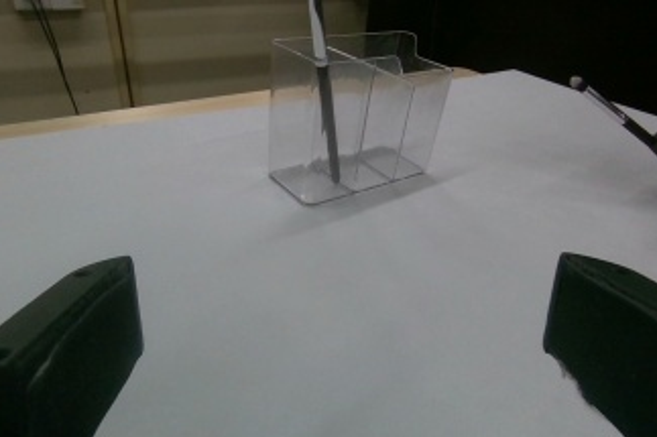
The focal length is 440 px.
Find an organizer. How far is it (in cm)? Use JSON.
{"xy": [389, 86], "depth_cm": 29.4}
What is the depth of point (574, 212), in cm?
34.1
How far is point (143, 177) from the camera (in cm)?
33.6
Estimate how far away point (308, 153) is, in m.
0.29
